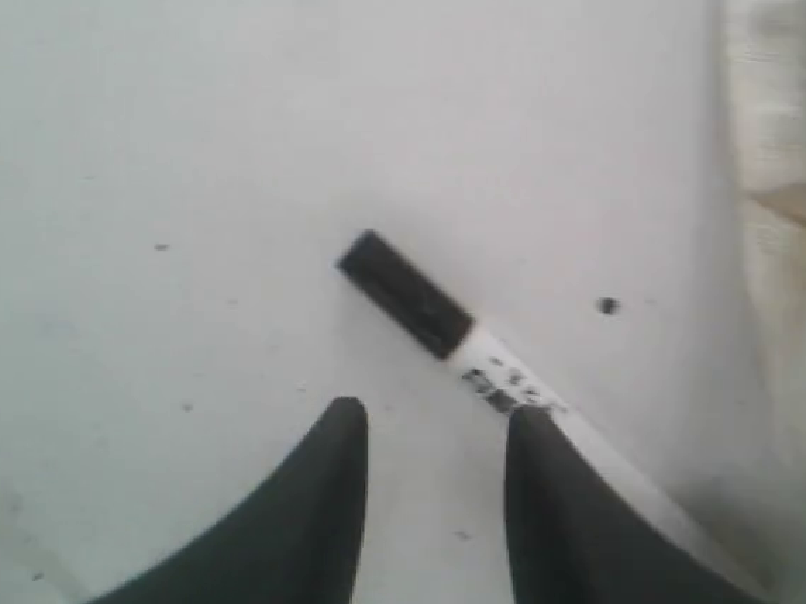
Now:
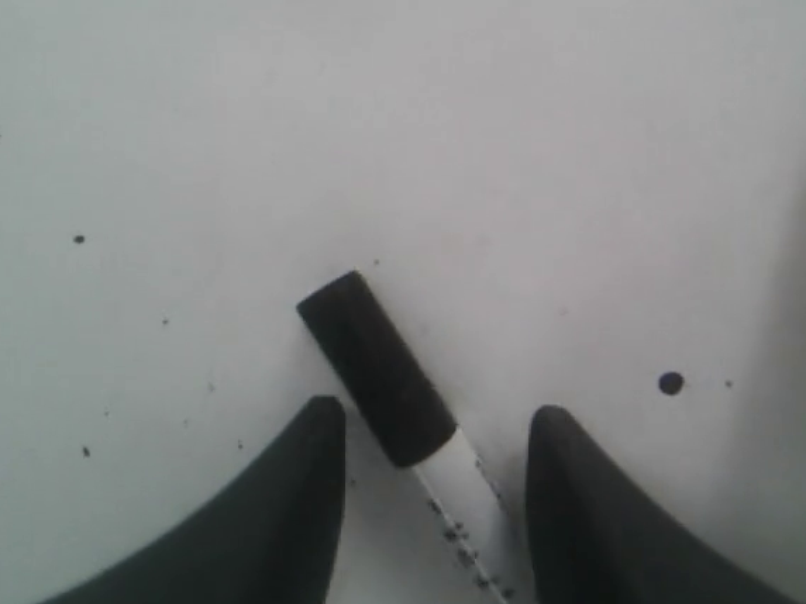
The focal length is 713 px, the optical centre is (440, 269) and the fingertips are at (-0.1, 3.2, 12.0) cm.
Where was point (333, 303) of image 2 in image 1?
[360, 256]
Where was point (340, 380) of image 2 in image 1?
[378, 309]
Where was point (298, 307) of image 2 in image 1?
[334, 264]
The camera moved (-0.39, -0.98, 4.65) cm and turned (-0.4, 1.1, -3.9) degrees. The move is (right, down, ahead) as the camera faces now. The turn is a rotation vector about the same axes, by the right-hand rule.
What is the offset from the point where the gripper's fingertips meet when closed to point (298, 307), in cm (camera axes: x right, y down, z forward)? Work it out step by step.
Same point in image 1: (334, 264)
Lens distortion: small
Without the rotation = (334, 264) rotated by (0.4, -1.1, 3.9) degrees = (321, 251)
Parallax in y = 251 − 307 = -56 px
Pixels from centre = 251 − 269 = -18 px
Depth = (focal length × move down − pixels from centre × move ahead) ÷ parallax = (713 × (-0.98) − (-18) × 4.65) ÷ (-56) = (-698.74 − (-83.7)) ÷ (-56) = -615.04 ÷ (-56) = 11.0 cm
Right of the camera = (x − centre x) × depth ÷ focal length = (298 − 440) × 11.0 ÷ 713 = -2.2 cm
Down from the camera = (y − centre y) × depth ÷ focal length = (307 − 269) × 11.0 ÷ 713 = 0.6 cm
Offset = (right, down, depth) − fingertips = (-2.2, 0.6, 11.0) − (-0.1, 3.2, 12.0) = (-2.1, -2.6, -1.0) cm
Would closing now pinch that exact spot? no
